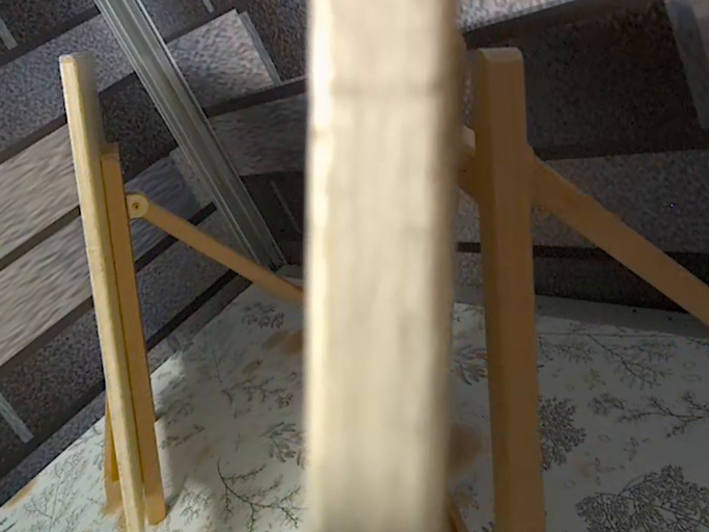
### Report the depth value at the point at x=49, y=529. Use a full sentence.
The distance between the lens and the point at x=49, y=529 is 0.67 m.

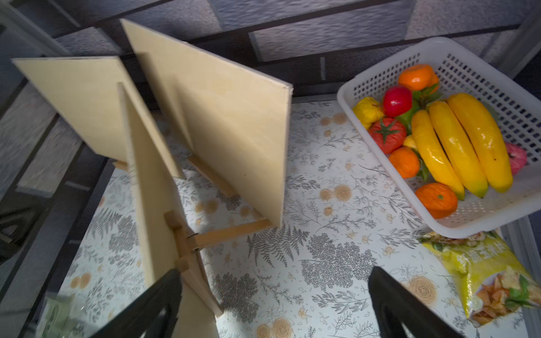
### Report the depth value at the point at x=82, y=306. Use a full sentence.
The distance between the lens and the point at x=82, y=306 is 0.53 m.

